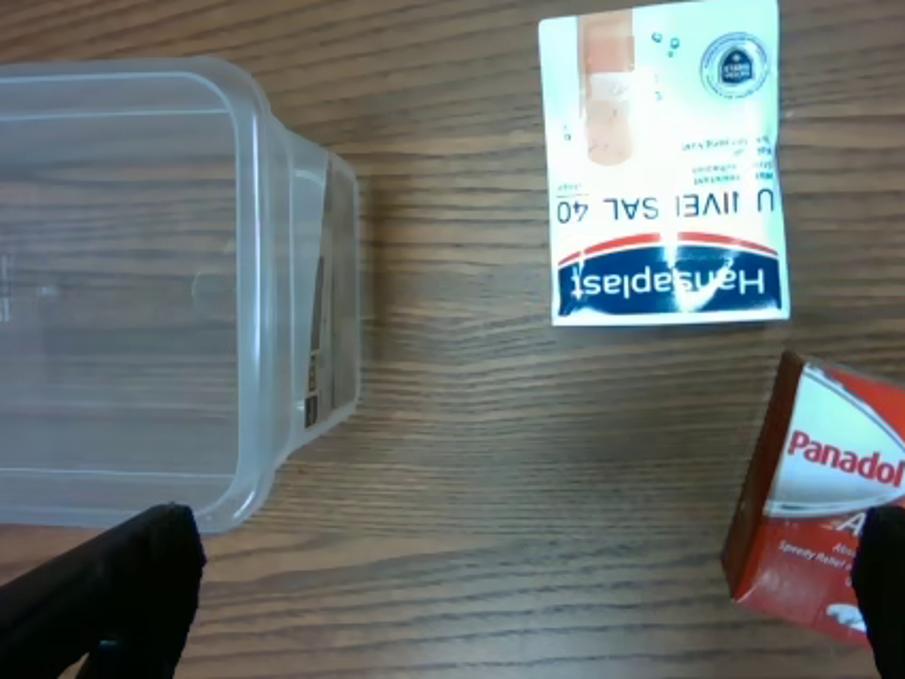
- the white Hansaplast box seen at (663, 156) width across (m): 0.07
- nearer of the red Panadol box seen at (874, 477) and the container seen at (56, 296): red Panadol box
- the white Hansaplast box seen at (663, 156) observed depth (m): 0.23
